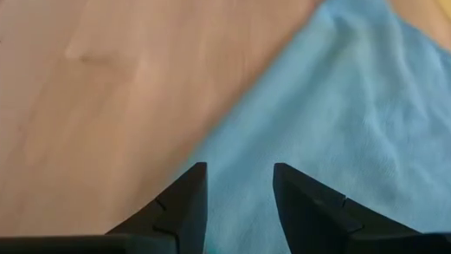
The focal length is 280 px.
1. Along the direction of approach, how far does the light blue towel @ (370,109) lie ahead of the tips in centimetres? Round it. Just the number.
11
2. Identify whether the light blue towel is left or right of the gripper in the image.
right
